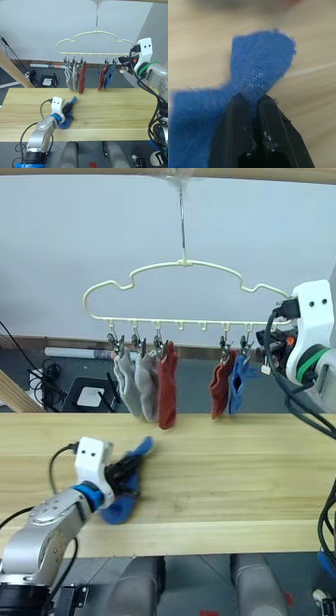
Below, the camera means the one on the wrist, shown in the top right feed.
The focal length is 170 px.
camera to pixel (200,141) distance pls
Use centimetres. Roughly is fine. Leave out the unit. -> 9
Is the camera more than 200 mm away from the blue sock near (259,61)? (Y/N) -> N.
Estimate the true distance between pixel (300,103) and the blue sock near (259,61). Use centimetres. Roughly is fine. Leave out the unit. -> 5
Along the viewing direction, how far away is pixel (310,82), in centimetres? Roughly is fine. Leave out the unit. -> 14
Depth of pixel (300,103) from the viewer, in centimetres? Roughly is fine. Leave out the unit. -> 13
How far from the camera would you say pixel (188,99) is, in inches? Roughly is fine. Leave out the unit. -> 4
